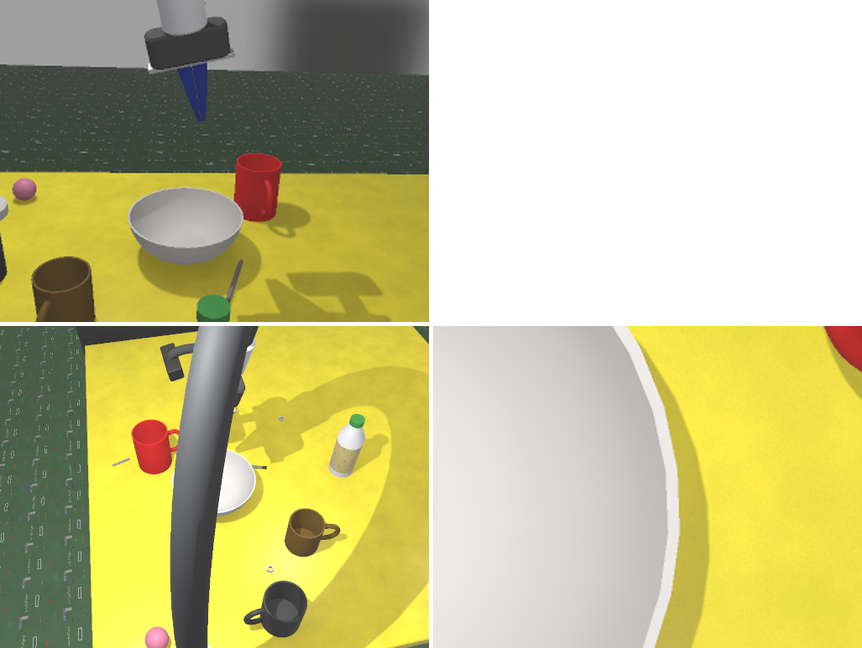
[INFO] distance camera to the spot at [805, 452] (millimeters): 397
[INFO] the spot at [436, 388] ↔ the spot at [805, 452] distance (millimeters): 117
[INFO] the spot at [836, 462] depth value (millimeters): 400
